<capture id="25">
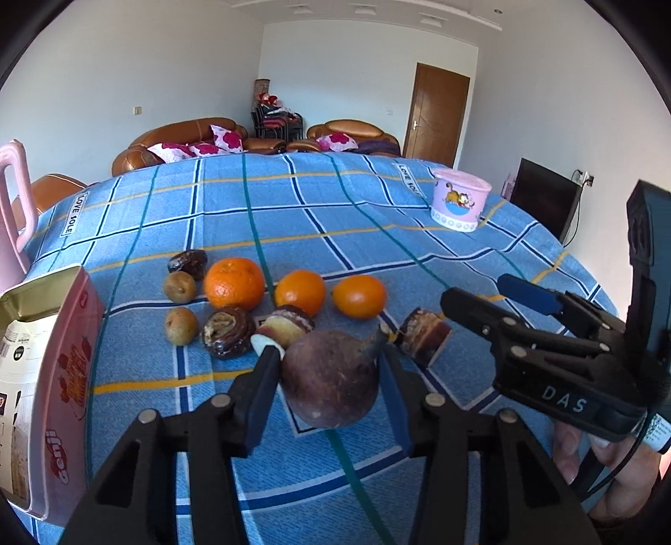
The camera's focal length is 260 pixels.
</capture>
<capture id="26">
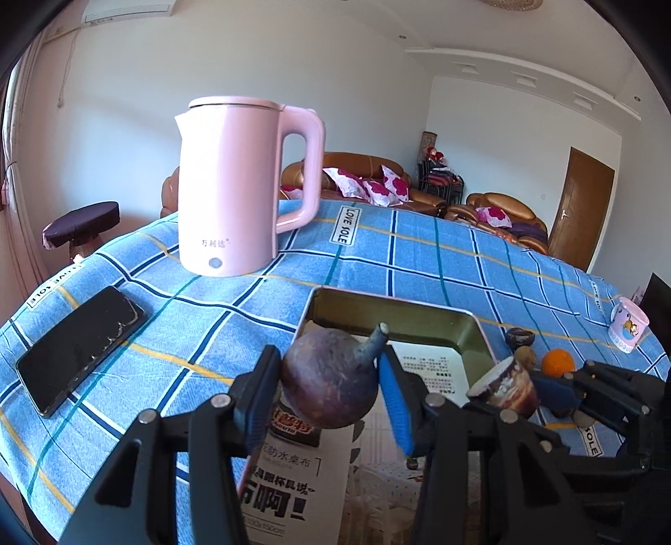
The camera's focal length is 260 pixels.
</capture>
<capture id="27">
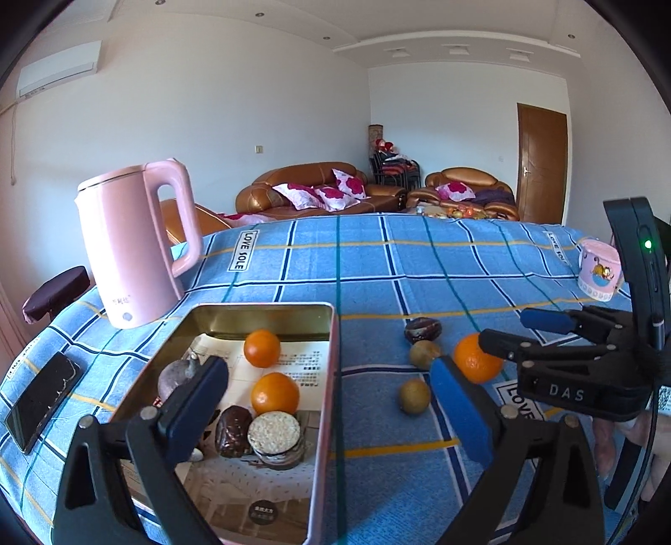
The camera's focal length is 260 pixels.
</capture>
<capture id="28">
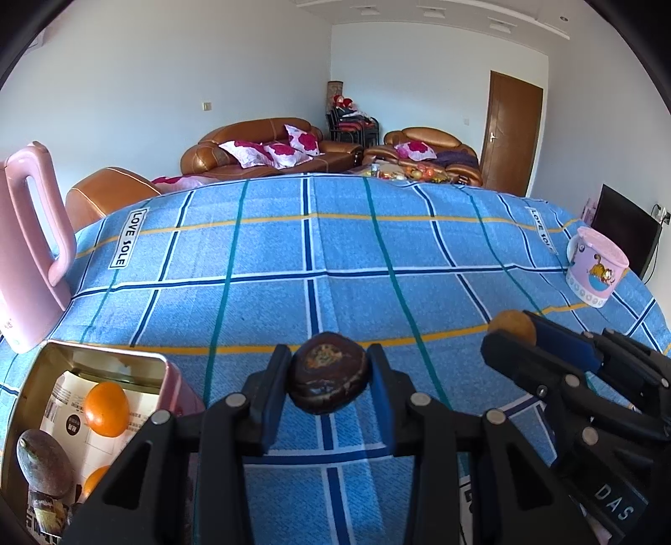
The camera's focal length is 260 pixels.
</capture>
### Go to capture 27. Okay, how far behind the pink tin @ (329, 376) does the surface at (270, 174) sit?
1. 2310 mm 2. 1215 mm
1

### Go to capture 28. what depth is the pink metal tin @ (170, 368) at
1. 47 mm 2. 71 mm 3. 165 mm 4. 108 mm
4

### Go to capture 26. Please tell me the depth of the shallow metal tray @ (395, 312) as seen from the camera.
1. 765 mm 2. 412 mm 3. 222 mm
3

